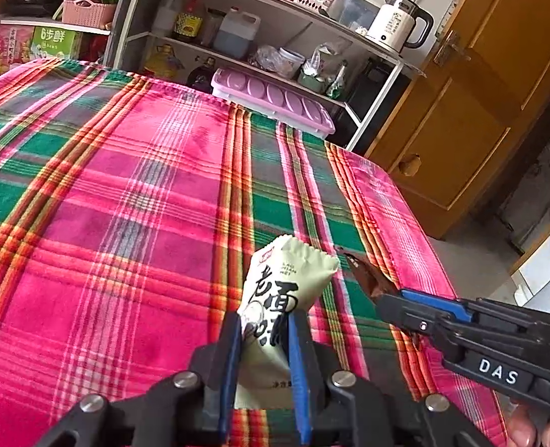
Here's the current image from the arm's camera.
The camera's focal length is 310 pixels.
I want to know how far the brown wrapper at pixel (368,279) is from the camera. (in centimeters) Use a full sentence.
The camera sees the brown wrapper at pixel (368,279) at a depth of 20.2 cm.

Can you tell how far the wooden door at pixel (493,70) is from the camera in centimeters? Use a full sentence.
Looking through the camera, the wooden door at pixel (493,70) is about 102.9 cm away.

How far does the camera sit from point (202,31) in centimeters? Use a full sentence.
Point (202,31) is at a depth of 116.5 cm.

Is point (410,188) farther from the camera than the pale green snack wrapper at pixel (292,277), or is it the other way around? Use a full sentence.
Of point (410,188) and the pale green snack wrapper at pixel (292,277), the camera is farther from point (410,188).

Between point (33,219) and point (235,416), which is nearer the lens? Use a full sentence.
Of point (235,416) and point (33,219), the lower depth value goes to point (235,416).

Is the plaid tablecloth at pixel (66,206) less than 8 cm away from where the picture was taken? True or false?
false

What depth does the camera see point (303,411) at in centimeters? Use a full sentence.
Point (303,411) sits 7.0 cm from the camera.

